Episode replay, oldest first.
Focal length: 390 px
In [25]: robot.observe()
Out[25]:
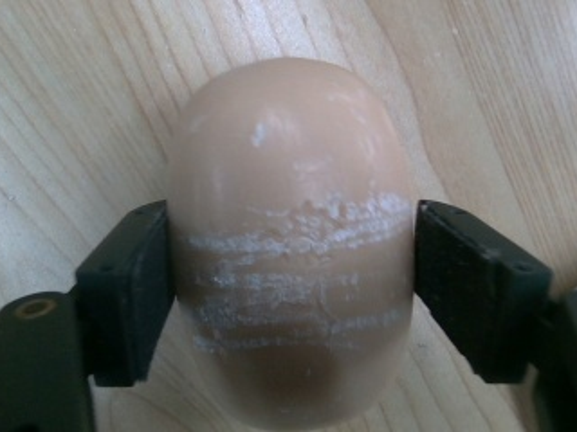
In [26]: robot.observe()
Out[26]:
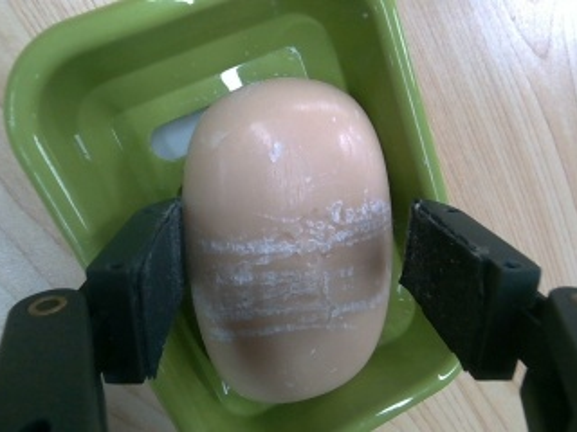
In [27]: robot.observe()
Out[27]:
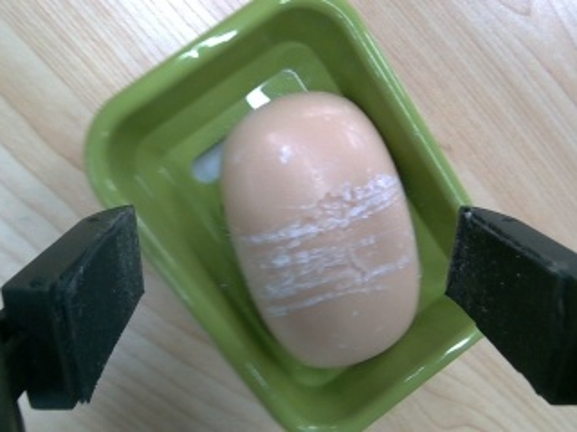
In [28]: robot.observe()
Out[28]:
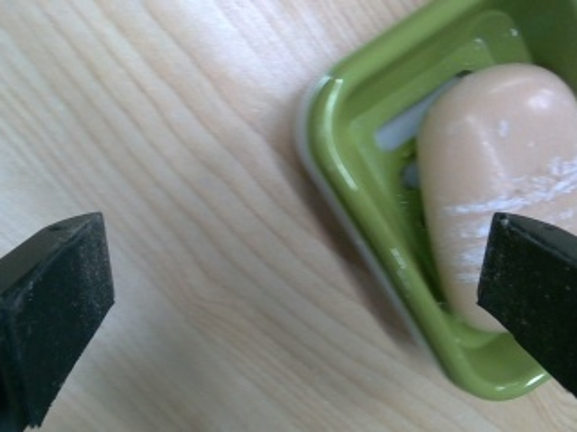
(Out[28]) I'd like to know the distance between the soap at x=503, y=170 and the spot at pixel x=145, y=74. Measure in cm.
roughly 12.1cm

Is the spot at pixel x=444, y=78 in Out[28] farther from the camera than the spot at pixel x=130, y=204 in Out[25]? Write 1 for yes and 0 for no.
1

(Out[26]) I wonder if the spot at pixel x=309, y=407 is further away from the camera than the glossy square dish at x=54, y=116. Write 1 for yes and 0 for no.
1

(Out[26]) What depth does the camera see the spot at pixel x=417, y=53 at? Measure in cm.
roughly 14.0cm

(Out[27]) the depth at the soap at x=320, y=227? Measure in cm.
roughly 11.7cm

